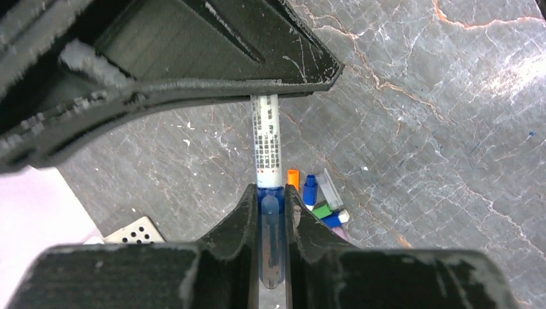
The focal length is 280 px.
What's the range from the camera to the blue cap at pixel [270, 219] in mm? about 112 mm
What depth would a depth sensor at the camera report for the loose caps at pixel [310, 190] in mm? about 300 mm
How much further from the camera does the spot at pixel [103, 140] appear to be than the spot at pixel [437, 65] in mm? about 226 mm
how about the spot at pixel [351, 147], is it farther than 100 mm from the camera yes
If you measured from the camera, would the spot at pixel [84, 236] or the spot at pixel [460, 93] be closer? the spot at pixel [460, 93]
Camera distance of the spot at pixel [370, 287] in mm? about 32 mm
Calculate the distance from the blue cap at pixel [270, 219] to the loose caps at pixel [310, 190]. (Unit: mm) about 193 mm
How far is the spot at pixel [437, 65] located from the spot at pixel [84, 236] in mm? about 663 mm
